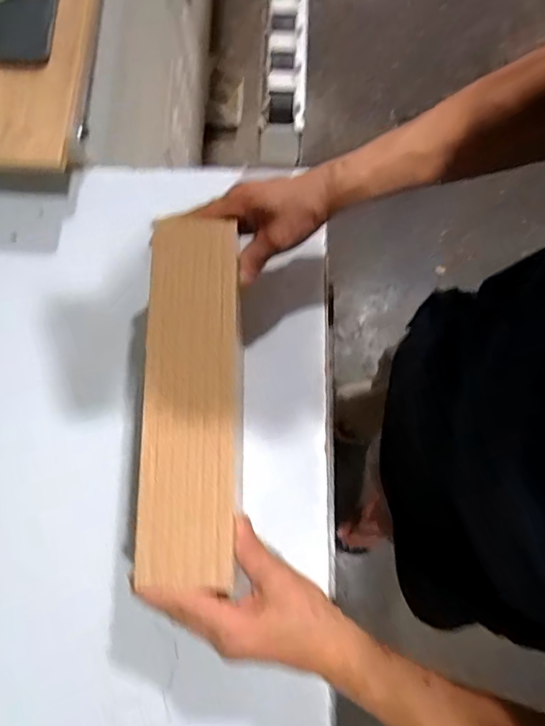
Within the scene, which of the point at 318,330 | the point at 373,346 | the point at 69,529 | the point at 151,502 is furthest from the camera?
the point at 373,346

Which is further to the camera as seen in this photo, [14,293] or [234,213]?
[14,293]

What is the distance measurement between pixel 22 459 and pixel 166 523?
396mm

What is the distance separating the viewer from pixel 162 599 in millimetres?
393

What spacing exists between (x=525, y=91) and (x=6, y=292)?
0.575 meters

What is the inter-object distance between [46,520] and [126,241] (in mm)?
387

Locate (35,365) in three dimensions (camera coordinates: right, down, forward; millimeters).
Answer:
(-307, 3, 686)

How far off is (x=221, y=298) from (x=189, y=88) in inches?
38.44

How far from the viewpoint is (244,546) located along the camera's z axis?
40.9 cm

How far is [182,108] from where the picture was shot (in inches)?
49.38

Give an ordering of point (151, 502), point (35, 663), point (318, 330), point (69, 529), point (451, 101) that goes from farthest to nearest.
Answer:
point (69, 529) → point (35, 663) → point (318, 330) → point (451, 101) → point (151, 502)

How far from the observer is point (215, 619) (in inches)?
15.04

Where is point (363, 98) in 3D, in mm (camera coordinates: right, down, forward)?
(310, -900, 1801)

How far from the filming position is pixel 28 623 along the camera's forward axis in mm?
664

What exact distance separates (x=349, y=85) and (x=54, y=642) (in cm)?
176.3

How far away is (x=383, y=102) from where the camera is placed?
72.10 inches

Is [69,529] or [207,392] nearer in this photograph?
[207,392]

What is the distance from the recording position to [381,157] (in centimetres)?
46.0

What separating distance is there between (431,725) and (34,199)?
2.064ft

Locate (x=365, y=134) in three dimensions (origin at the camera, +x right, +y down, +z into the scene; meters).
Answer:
(0.326, -0.802, 1.851)

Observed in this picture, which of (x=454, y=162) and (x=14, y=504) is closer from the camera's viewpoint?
(x=454, y=162)

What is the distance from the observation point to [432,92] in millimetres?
1903

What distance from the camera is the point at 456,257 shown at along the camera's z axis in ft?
5.131
